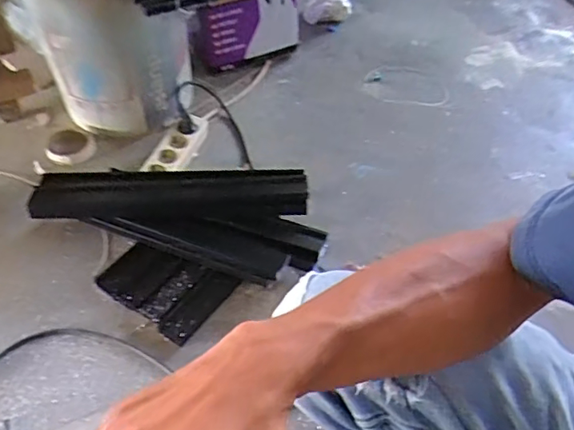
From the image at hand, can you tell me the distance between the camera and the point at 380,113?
1133 mm

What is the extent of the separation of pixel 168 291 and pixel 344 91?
0.607m

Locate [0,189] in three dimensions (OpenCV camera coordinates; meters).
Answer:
(-0.531, -0.047, 1.019)

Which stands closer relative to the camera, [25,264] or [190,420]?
[190,420]

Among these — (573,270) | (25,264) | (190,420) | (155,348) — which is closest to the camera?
(190,420)

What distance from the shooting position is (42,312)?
2.778 ft

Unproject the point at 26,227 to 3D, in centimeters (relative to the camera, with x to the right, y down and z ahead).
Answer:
(-44.7, 2.1, 94.4)

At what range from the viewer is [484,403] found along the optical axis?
411 mm

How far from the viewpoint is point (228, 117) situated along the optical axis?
115.4 centimetres

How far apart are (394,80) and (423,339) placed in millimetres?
946

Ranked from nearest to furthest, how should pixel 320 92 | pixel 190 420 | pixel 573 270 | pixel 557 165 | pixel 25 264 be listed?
pixel 190 420 → pixel 573 270 → pixel 25 264 → pixel 557 165 → pixel 320 92

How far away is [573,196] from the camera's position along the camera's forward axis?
1.127 feet

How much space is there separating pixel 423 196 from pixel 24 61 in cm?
95.1

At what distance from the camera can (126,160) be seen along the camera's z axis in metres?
1.096

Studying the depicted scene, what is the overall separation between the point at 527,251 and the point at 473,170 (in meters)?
0.699

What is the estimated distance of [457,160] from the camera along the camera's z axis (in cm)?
104.4

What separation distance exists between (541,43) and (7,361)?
1.238 meters

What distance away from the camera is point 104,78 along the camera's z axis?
101.7cm

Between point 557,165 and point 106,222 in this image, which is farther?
point 557,165

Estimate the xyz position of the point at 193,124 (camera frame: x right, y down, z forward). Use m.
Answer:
(-0.183, -0.178, 1.074)

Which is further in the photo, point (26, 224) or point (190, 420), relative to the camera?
point (26, 224)

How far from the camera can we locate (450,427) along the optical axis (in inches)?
15.79

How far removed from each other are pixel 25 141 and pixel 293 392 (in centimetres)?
98.2
